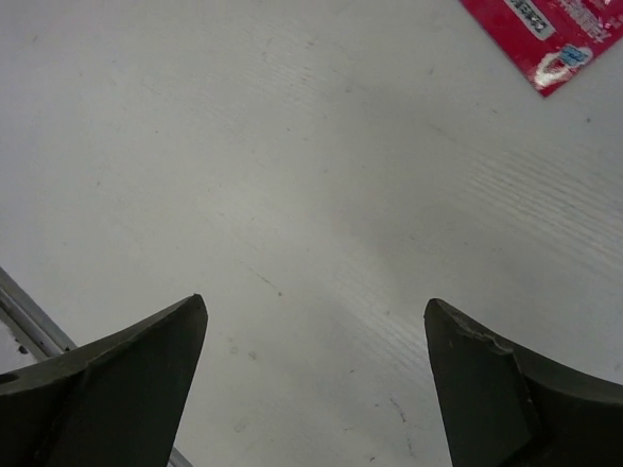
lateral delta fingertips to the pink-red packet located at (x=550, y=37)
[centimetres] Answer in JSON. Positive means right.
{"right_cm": 11.1}
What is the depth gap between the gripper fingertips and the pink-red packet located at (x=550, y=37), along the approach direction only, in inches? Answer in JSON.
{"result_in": 5.1}
